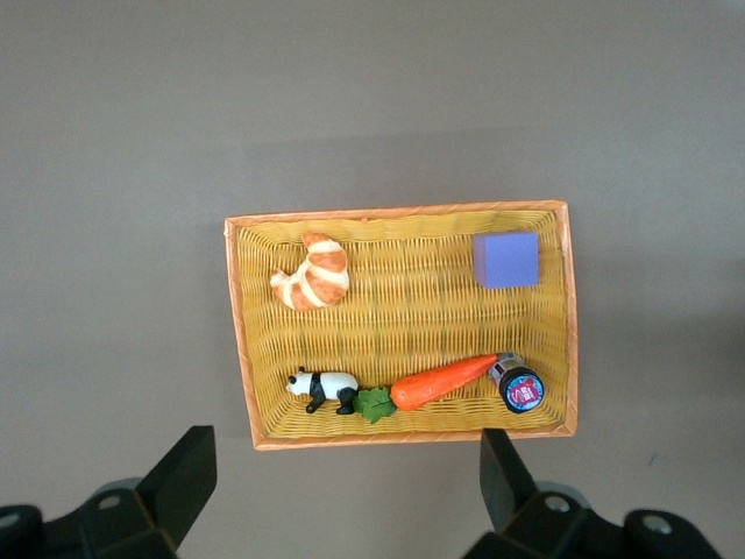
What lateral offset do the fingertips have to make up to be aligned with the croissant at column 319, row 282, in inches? Close to 2.2 in to the left.
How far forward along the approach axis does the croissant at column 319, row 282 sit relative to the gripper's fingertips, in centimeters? Roughly 37.2 cm.
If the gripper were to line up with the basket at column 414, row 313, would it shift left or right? The basket at column 414, row 313? right.
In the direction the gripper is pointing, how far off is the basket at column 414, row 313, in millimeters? 422 mm from the fingertips.
